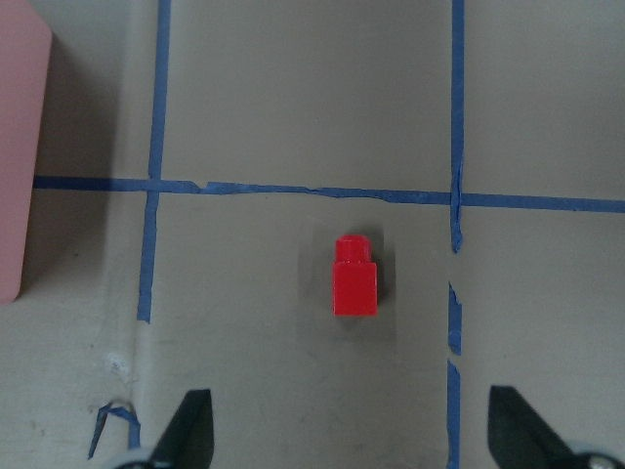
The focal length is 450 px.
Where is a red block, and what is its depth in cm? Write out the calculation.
Position in the image: (354, 273)
Edge pixels: (354, 234), (354, 315)
Size in pixels = 315 - 234 = 81 px
Real size: about 5.7 cm
Distance from the camera = focal length * real size / size in pixels = 450 * 5.7 / 81 = 31.7 cm
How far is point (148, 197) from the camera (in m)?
0.352
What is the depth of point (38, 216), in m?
0.350
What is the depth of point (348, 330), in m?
0.348
